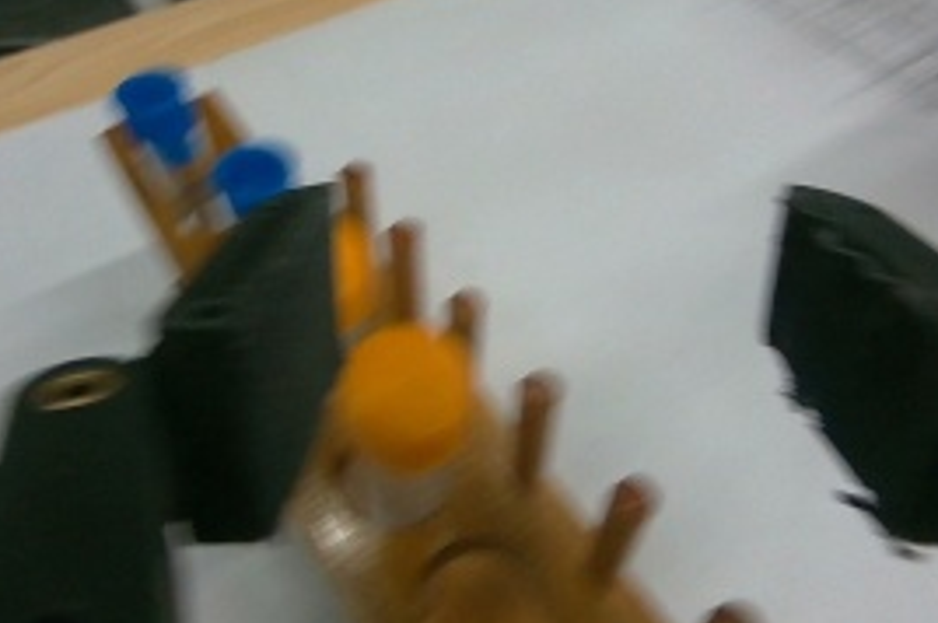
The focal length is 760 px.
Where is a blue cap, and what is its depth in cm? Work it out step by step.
Position in the image: (253, 169)
Endpoints: (223, 191), (289, 152)
Size in the image = √((289 − 223)² + (191 − 152)²) = 77 px
True size ≈ 1.5 cm
Depth = focal length × true size / size in the image = 760 × 1.5 / 77 = 14.8 cm
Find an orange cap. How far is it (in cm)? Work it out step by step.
Position in the image: (407, 372)
Endpoints: (404, 327), (404, 470)
Size in the image = 470 − 327 = 143 px
True size ≈ 2.2 cm
Depth = focal length × true size / size in the image = 760 × 2.2 / 143 = 11.7 cm
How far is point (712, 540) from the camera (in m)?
0.22
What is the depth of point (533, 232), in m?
0.31
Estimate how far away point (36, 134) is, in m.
0.34
